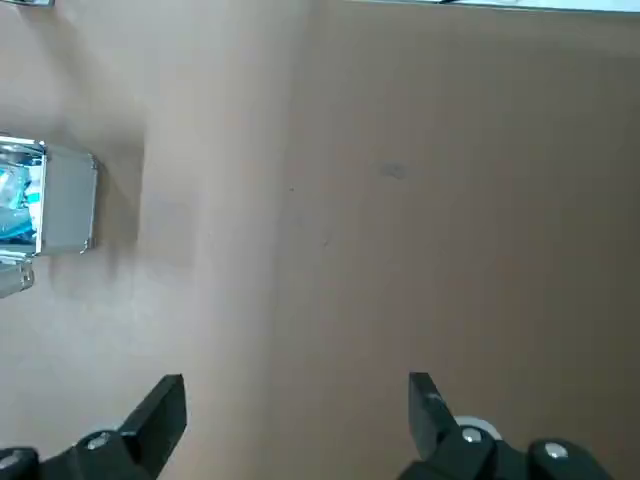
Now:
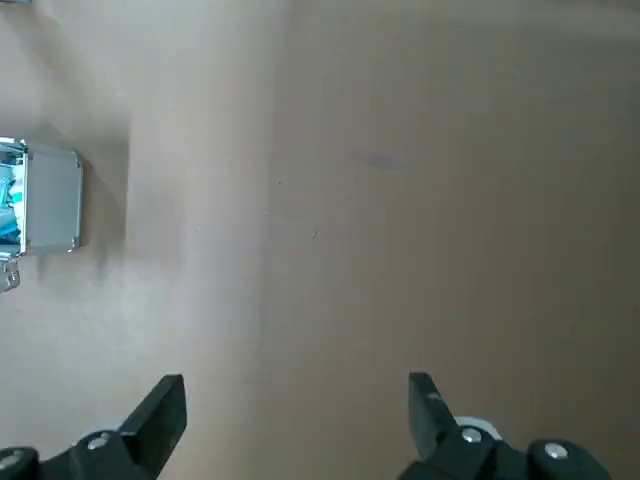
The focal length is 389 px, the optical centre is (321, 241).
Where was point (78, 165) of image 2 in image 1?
[94, 167]
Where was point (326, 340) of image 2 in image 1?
[334, 346]
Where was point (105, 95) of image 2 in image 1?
[121, 99]
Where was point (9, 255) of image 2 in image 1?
[24, 255]
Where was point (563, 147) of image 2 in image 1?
[572, 160]
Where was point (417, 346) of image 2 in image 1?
[424, 353]
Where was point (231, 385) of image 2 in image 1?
[238, 388]
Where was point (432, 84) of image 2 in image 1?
[444, 96]
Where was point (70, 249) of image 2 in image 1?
[82, 250]
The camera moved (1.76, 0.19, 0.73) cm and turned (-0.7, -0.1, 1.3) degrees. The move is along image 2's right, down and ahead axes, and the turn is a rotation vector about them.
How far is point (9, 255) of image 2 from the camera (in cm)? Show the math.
Match in image 1: (24, 255)
Lens distortion: small
Without the rotation = (24, 255) rotated by (0.7, 0.1, -1.3) degrees = (26, 257)
Parallax in x = 26 - 9 = 17 px
Pixels from centre = 26 - 321 = -295 px
Depth = (focal length * move right - pixels from centre * move ahead) / parallax = (389 * 1.76 - (-295) * 0.73) / 17 = (684.64 - (-215.35)) / 17 = 899.99 / 17 = 52.9 cm
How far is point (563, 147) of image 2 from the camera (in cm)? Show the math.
Match in image 1: (572, 160)
Lens distortion: small
Without the rotation = (572, 160) rotated by (0.7, 0.1, -1.3) degrees = (572, 149)
Parallax in x = 572 - 563 = 9 px, too small to triangulate
Estimated depth: about 58.1 cm
